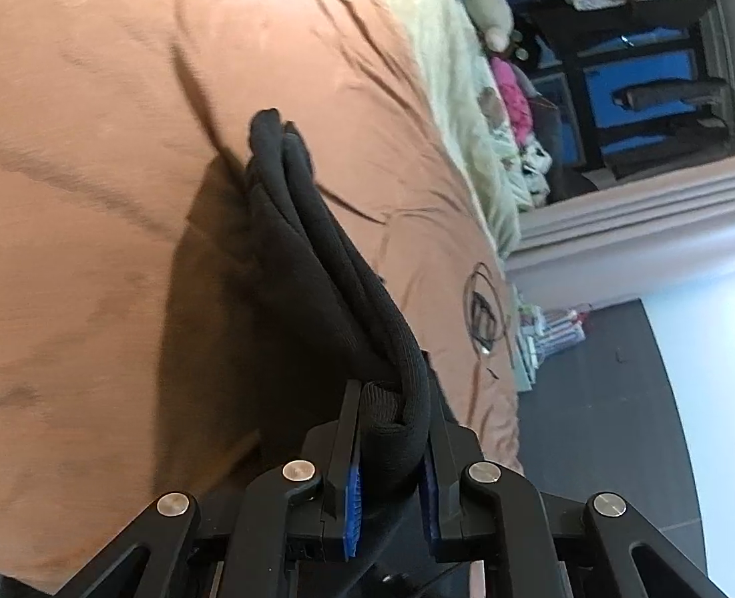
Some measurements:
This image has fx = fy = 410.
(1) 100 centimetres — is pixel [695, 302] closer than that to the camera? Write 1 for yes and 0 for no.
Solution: 0
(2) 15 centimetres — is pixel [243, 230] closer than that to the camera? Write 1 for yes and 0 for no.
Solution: 0
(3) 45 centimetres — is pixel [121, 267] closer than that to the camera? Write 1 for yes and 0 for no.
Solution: 1
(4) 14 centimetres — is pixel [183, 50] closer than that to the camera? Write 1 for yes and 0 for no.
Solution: 0
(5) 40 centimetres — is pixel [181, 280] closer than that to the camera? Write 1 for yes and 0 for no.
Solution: 1
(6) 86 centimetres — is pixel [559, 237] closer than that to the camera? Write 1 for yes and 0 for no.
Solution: 0
